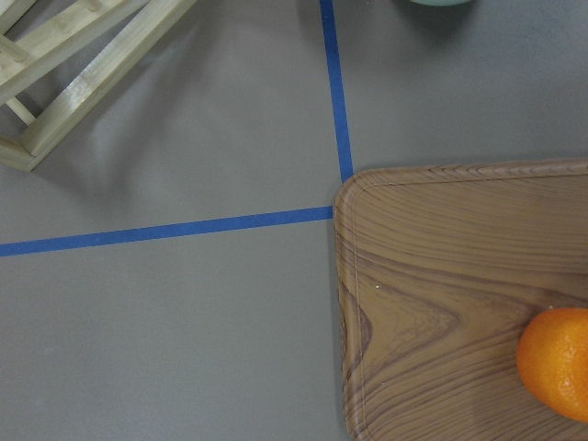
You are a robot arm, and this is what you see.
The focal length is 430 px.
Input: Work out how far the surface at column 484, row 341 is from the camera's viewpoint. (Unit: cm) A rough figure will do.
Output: I'd say 31 cm.
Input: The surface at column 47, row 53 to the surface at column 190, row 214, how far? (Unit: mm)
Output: They're about 142 mm apart.
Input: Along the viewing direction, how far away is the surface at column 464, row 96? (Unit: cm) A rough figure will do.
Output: The camera is 33 cm from the surface at column 464, row 96.
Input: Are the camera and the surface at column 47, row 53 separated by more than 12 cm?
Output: Yes.
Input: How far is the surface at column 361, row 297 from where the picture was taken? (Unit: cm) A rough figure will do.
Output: Estimated at 32 cm.
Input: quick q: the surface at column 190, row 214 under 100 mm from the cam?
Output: No.
